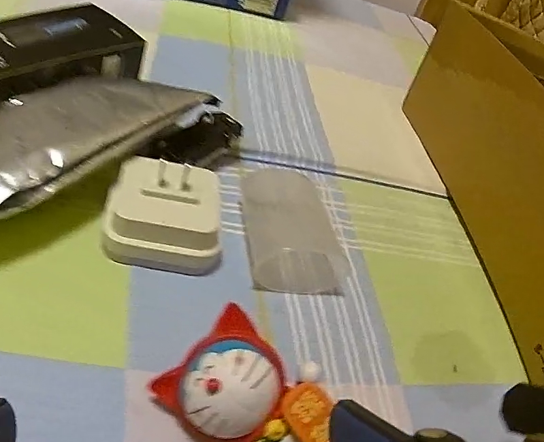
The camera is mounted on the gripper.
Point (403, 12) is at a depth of 836 millimeters.
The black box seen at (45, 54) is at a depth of 304 millimeters.
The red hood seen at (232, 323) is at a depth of 202 millimeters.
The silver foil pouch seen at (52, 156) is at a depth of 240 millimeters.
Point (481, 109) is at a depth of 380 millimeters.
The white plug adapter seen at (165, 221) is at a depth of 255 millimeters.
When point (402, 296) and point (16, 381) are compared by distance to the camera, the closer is point (16, 381).
